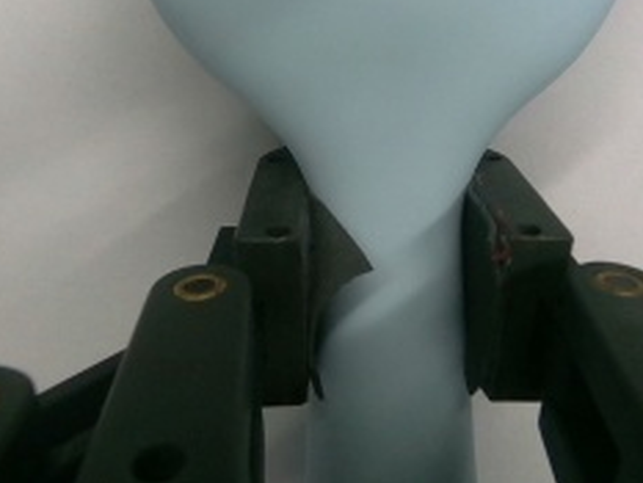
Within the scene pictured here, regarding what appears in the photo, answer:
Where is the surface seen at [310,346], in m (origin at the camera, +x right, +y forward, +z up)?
(-0.001, 0.088, -0.015)

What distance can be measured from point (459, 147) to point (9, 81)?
84 millimetres

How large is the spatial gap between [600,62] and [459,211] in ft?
0.166

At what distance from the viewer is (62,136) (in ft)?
0.364

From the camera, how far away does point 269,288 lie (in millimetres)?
79

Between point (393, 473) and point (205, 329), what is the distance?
3.8 cm

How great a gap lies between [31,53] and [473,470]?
0.350ft

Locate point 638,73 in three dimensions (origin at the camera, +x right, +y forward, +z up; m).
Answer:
(0.061, 0.111, 0.032)

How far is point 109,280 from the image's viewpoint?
110 mm

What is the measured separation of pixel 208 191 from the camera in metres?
0.110

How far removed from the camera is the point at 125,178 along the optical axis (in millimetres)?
111

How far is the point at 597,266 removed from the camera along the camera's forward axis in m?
0.079

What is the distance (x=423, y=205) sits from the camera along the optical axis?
0.275 ft

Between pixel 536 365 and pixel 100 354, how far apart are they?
0.244 feet

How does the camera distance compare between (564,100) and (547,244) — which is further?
(564,100)

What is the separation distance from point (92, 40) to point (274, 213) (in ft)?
0.186

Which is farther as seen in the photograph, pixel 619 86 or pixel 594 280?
pixel 619 86

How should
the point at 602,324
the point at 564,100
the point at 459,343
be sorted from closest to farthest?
1. the point at 602,324
2. the point at 459,343
3. the point at 564,100

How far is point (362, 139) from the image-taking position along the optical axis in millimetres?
80

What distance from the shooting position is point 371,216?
0.085 m

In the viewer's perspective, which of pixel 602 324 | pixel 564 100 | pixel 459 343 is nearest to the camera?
pixel 602 324

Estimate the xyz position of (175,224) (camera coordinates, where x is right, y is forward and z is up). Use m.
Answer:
(-0.026, 0.110, 0.003)

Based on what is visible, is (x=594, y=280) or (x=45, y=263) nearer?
(x=594, y=280)
